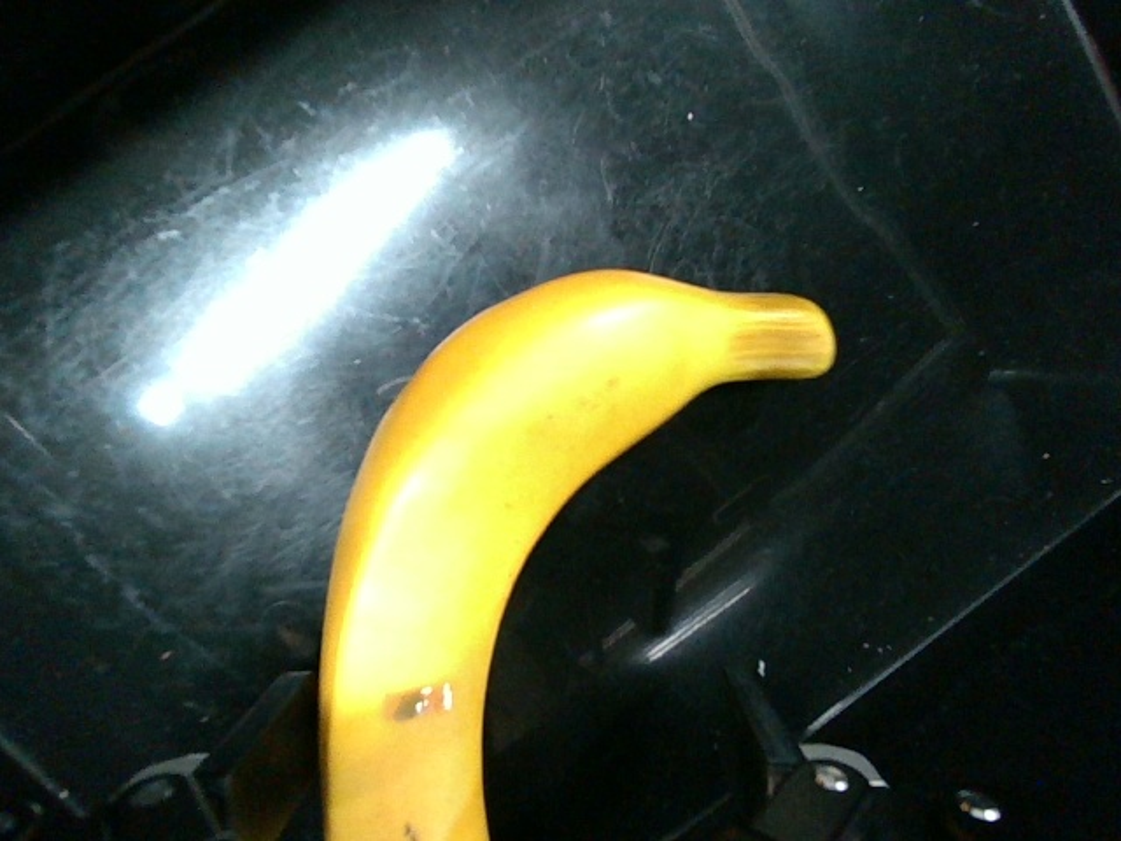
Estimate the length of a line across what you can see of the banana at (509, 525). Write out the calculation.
Actual size ≈ 12.1 cm
Endpoints: (322, 784), (685, 284)
Size in pixels = sqrt((685 - 322)^2 + (784 - 284)^2) = 618 px
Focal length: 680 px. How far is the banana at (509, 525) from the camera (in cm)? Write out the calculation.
Depth = focal length * actual size / size in pixels = 680 * 12.1 / 618 = 13.3 cm
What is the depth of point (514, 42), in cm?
14.4
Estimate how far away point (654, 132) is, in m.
0.15
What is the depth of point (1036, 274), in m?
0.17
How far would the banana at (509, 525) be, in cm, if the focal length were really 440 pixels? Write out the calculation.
Depth = focal length * actual size / size in pixels = 440 * 12.1 / 618 = 8.6 cm
